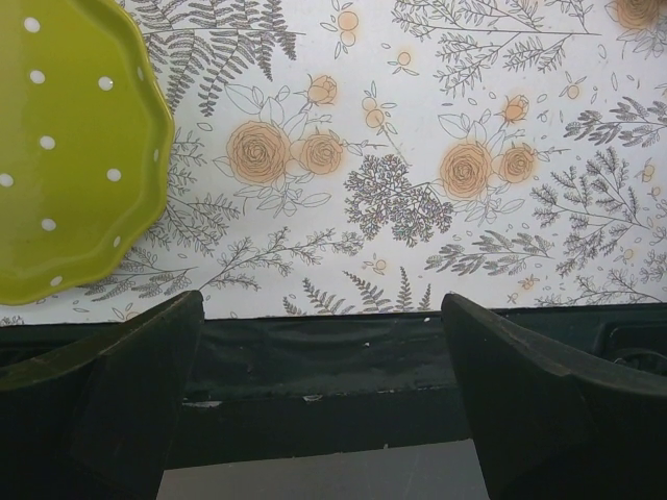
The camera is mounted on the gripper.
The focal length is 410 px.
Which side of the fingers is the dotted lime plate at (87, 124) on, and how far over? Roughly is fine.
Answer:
14 centimetres to the left
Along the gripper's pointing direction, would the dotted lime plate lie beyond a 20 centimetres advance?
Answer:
no
